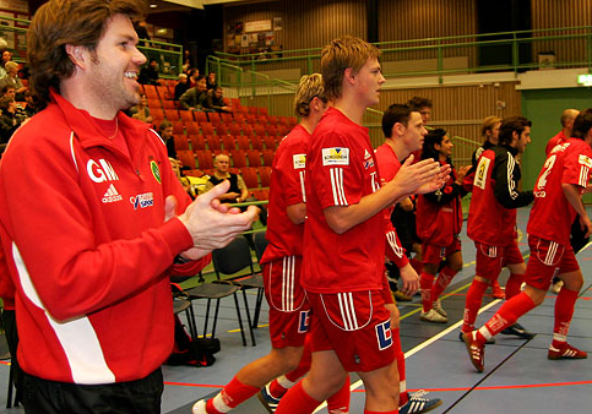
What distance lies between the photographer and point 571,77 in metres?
19.1

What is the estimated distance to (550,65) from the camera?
1960 cm

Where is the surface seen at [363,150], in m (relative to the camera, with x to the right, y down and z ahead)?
(0.29, -0.25, 2.99)

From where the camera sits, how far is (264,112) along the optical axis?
20556 millimetres

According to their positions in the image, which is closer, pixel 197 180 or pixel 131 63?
pixel 131 63

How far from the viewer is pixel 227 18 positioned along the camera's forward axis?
2663 centimetres

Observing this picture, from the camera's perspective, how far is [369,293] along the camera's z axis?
2893 millimetres

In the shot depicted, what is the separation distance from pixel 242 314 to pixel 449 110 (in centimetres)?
1466

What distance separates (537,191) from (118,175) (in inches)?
170

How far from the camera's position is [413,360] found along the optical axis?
557cm

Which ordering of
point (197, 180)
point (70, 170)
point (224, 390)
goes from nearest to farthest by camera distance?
point (70, 170) → point (224, 390) → point (197, 180)

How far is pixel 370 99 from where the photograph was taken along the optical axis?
314 cm

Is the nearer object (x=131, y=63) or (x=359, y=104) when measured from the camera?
(x=131, y=63)

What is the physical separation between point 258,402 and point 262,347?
1561 mm

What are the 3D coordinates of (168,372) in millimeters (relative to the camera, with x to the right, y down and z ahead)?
(-1033, 1350, 5663)

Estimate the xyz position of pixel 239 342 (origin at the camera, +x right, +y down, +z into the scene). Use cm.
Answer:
(-53, 129, 660)

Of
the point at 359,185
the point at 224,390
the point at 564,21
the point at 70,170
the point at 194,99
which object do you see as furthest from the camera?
the point at 564,21

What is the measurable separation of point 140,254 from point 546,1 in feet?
76.0

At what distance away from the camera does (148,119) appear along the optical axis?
1303 centimetres

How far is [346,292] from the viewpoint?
2.89 metres

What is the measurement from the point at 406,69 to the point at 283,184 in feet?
62.7

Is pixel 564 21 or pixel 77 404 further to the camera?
pixel 564 21

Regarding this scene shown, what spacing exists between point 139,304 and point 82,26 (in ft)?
2.45
